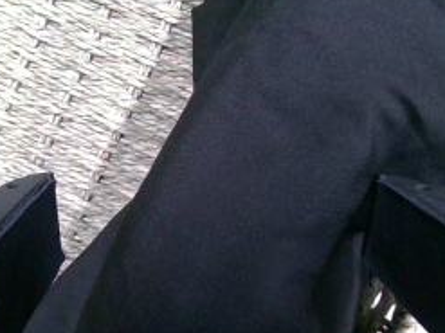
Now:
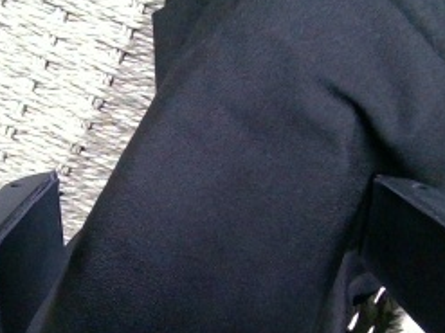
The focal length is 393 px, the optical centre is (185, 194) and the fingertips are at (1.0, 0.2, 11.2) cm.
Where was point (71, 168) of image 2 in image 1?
[111, 153]
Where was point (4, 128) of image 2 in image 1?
[52, 116]
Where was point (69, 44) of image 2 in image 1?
[112, 38]
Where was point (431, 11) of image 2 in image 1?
out of view
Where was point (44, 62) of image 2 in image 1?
[89, 55]
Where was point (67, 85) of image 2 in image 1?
[109, 76]
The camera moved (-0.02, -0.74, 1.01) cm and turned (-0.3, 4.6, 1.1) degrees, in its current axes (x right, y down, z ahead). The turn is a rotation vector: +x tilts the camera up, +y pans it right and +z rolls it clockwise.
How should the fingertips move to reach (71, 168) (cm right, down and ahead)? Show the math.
Same point in image 1: (111, 153)
Lens distortion: small
Corrected for the turn = (111, 153) rotated by (0.3, -4.6, -1.1) degrees = (77, 152)
Parallax in y = 152 - 168 = -16 px
Pixels from centre = 152 - 194 = -42 px
Depth = (focal length * move down - pixels from centre * move ahead) / parallax = (393 * (-0.74) - (-42) * 1.01) / (-16) = (-290.82 - (-42.42)) / (-16) = -248.4 / (-16) = 15.5 cm
Right of the camera = (x - centre x) * depth / focal length = (71 - 185) * 15.5 / 393 = -4.5 cm
Down from the camera = (y - centre y) * depth / focal length = (168 - 194) * 15.5 / 393 = -1.0 cm
From the fingertips = (right, down, depth) - fingertips = (-4.5, -1.0, 15.5) - (1.0, 0.2, 11.2) = (-5.5, -1.2, 4.3) cm
If I closed now, would that point be between the fingertips? no
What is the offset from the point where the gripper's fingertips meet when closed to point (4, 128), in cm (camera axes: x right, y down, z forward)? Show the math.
Same point in image 1: (52, 116)
Lens distortion: small
Corrected for the turn = (52, 116) rotated by (0.3, -4.6, -1.1) degrees = (14, 114)
Parallax in y = 114 - 128 = -14 px
Pixels from centre = 114 - 194 = -80 px
Depth = (focal length * move down - pixels from centre * move ahead) / parallax = (393 * (-0.74) - (-80) * 1.01) / (-14) = (-290.82 - (-80.8)) / (-14) = -210.02 / (-14) = 15.0 cm
Right of the camera = (x - centre x) * depth / focal length = (4 - 185) * 15.0 / 393 = -6.9 cm
Down from the camera = (y - centre y) * depth / focal length = (128 - 194) * 15.0 / 393 = -2.5 cm
From the fingertips = (right, down, depth) - fingertips = (-6.9, -2.5, 15.0) - (1.0, 0.2, 11.2) = (-7.9, -2.7, 3.8) cm
If I closed now, would that point be between the fingertips? no
